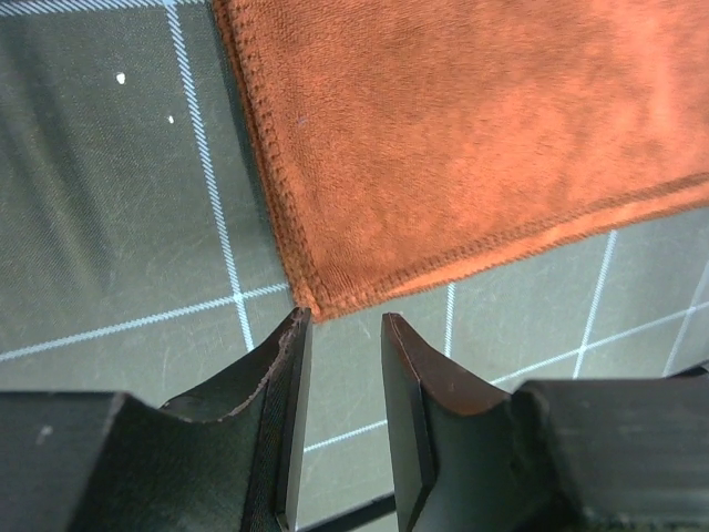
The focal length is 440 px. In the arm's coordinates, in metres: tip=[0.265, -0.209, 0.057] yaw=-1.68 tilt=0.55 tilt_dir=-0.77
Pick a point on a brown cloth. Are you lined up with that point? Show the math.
Brown cloth: at (441, 141)
Spot straight below the gripper: (314, 274)
Gap right in the image ≈ 0.054 m
Gap up in the image ≈ 0.051 m
Image right, in the arm's axes = (cos(yaw), sin(yaw)) = (cos(-1.68), sin(-1.68)) = (-0.109, -0.994)
Image up, in the arm's axes = (-sin(yaw), cos(yaw)) = (0.994, -0.109)
Move = gap right × image right + gap up × image up = 0.054 × (-0.109, -0.994) + 0.051 × (0.994, -0.109) = (0.045, -0.059) m
Target = tip + move = (0.265, -0.209) + (0.045, -0.059) = (0.310, -0.268) m
Length of the move = √(0.045² + (-0.059)²) = 0.074 m
Lined up (within 0.02 m)? 0.074 ≥ 0.02, so no
